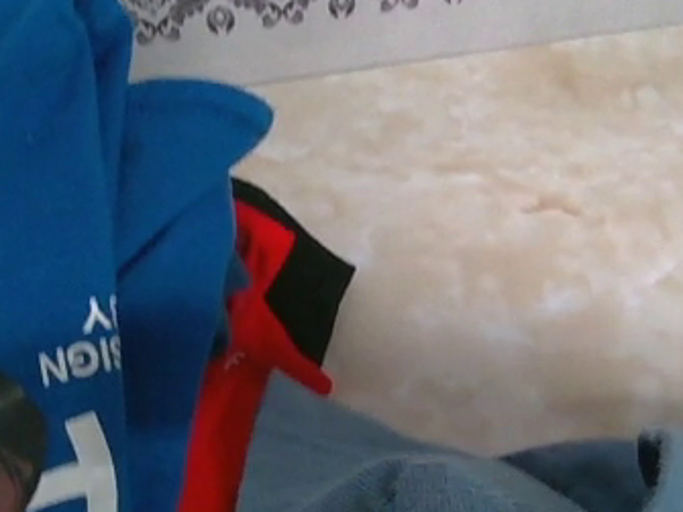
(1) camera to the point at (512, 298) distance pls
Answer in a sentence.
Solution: That's 13.7 inches.
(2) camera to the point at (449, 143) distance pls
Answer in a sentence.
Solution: That's 15.9 inches.
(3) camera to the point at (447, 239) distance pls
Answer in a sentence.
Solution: That's 14.4 inches.
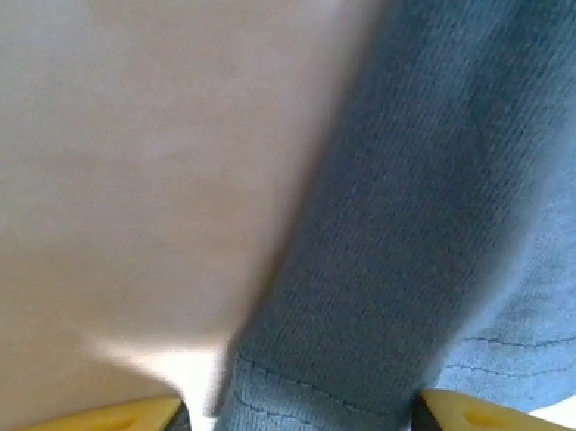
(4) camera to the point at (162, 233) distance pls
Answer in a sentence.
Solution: That's 2.7 inches.
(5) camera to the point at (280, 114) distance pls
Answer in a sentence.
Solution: That's 2.6 inches.
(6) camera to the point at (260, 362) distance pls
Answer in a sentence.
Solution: That's 3.3 inches.
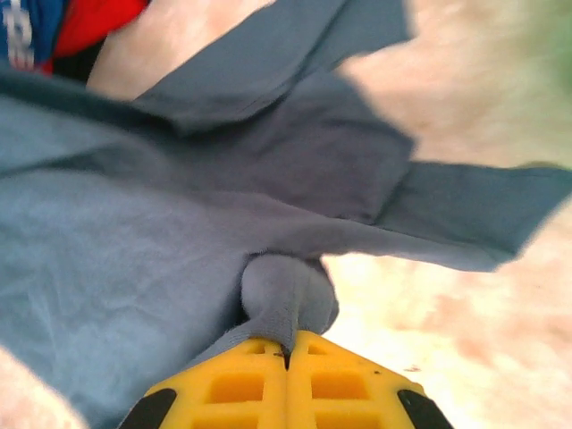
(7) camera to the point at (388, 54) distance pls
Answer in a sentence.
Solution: That's 14.4 inches.
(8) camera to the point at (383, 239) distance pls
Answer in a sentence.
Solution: That's 11.8 inches.
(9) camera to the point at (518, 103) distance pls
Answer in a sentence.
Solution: That's 13.0 inches.
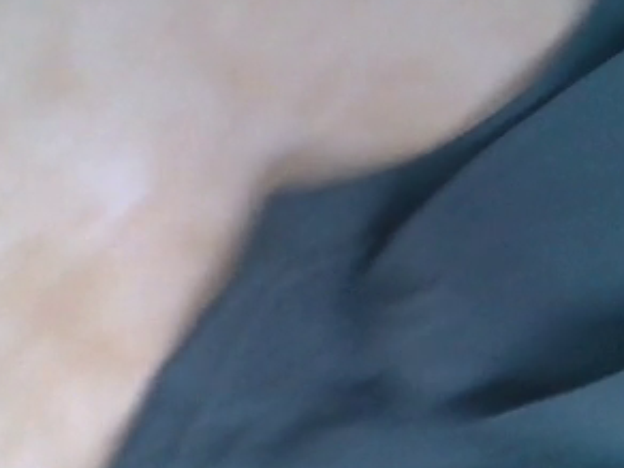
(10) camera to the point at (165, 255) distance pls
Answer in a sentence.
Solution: That's 8.9 inches.
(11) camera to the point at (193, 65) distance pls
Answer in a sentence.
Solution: That's 9.2 inches.
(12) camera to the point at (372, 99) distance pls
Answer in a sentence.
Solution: That's 9.5 inches.
